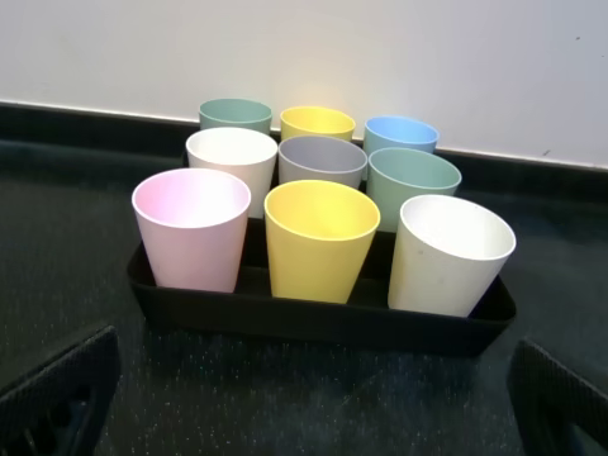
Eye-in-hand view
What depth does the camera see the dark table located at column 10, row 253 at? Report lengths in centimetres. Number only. 32.5
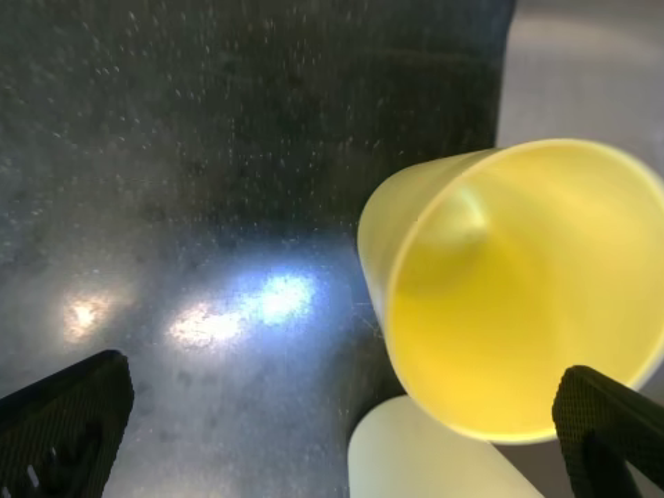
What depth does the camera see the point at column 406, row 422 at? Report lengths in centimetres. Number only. 17.9
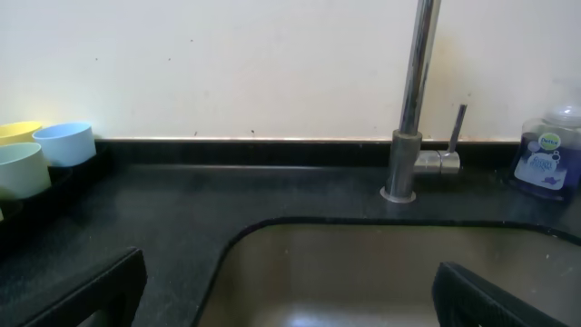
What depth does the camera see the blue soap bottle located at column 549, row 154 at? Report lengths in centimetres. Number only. 39.8
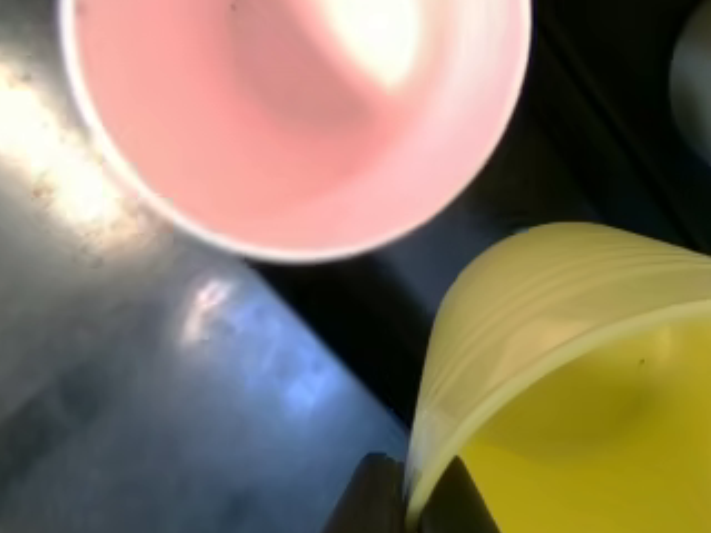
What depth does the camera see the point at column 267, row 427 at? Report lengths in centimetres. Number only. 22.9
